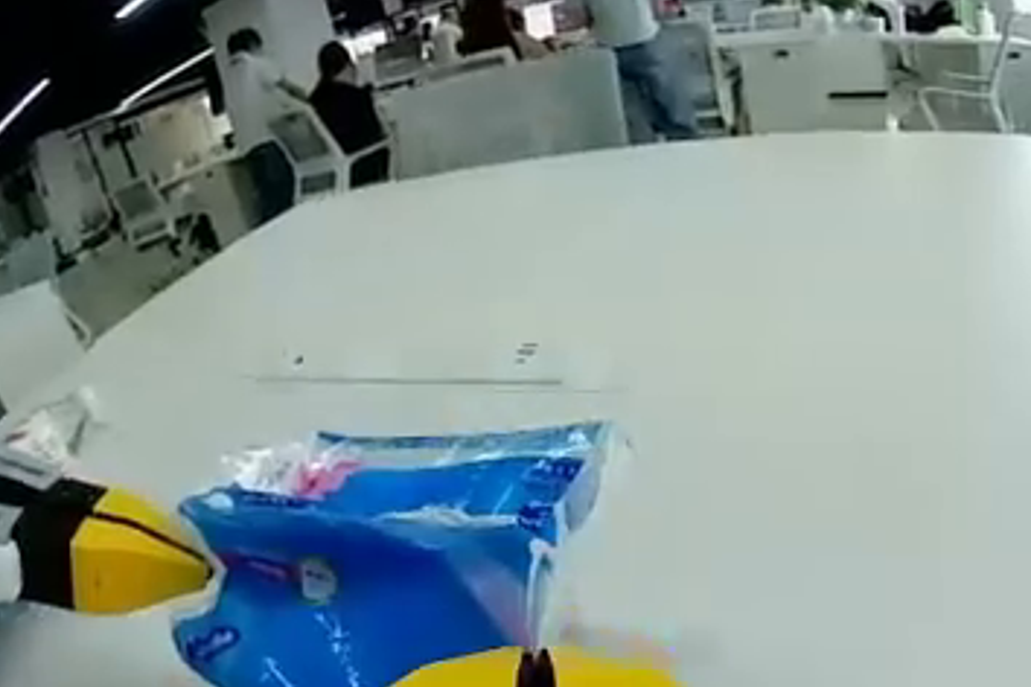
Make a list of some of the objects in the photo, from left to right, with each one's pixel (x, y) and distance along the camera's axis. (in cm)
white office chair: [147, 216]; 417.2 cm
white office chair: [321, 167]; 287.2 cm
white office chair: [688, 42]; 235.1 cm
white desk: [790, 80]; 247.2 cm

